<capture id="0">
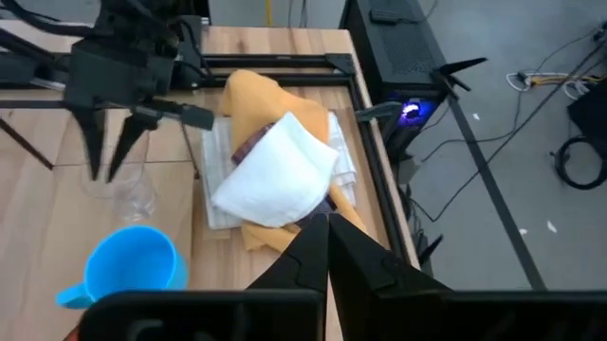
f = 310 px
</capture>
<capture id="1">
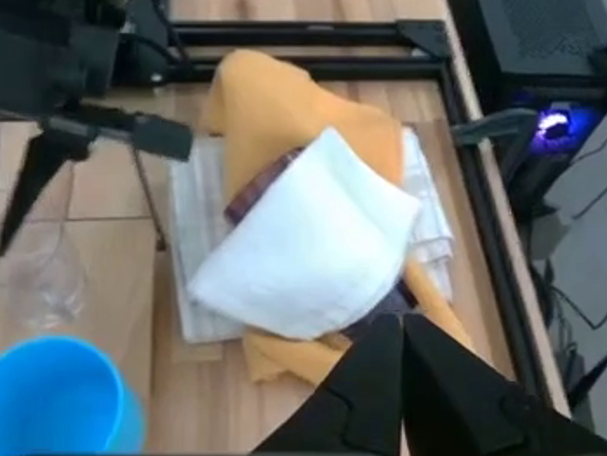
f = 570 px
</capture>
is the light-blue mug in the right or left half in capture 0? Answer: left
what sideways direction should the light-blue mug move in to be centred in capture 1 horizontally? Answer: right
